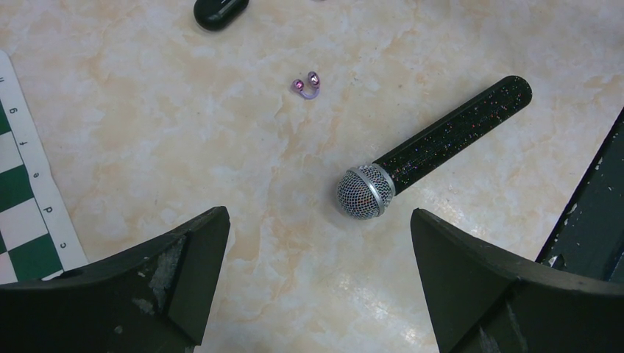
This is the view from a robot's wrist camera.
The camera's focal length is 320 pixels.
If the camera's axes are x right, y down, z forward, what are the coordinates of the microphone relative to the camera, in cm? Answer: 5.1, 0.5, 27.8
